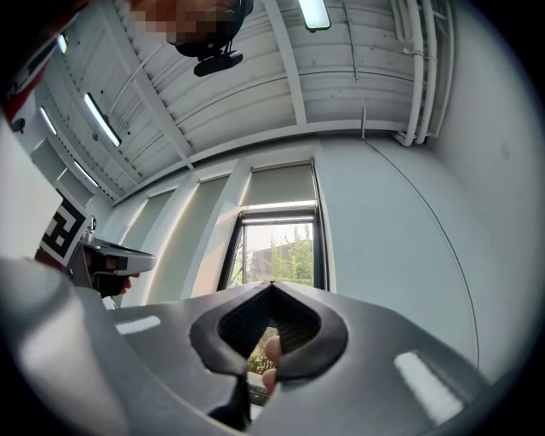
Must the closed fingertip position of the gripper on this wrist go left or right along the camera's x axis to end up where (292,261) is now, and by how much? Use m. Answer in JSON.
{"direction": "right", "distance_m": 0.184}

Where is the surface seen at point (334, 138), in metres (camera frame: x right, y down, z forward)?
(0.702, -0.900, 1.240)

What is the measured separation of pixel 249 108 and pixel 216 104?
42.1cm

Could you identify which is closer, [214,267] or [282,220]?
[214,267]

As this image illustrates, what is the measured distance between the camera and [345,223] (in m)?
0.63

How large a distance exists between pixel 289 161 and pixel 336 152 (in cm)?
52.2

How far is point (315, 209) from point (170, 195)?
2.30 metres

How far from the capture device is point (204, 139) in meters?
1.55

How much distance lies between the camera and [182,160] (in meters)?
1.64

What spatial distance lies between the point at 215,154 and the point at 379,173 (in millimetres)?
1955

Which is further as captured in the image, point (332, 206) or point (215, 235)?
point (215, 235)

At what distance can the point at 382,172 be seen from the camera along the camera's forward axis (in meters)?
0.78

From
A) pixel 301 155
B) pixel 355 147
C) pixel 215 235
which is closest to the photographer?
pixel 215 235

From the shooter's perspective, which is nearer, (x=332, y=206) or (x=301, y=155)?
(x=332, y=206)

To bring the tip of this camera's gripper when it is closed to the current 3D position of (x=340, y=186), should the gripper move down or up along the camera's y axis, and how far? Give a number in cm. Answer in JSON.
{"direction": "up", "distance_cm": 26.9}

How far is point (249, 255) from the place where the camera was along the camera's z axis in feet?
3.94

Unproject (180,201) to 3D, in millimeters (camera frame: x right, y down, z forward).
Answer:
(-1174, -216, 1462)

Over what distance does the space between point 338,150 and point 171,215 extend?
1955mm

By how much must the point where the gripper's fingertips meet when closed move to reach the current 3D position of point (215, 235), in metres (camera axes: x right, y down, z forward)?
(-0.392, 0.071, 0.766)

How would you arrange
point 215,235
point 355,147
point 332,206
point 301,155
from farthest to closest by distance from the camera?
point 301,155, point 355,147, point 215,235, point 332,206

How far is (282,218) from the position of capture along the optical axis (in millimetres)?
1117

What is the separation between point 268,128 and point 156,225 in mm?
1762

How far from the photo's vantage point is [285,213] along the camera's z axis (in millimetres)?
1094

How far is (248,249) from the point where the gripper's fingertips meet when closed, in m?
1.17

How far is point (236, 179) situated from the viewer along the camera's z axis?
1189 millimetres

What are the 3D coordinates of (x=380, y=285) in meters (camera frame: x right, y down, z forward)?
(0.458, 0.287, 0.415)

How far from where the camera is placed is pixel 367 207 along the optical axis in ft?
2.13
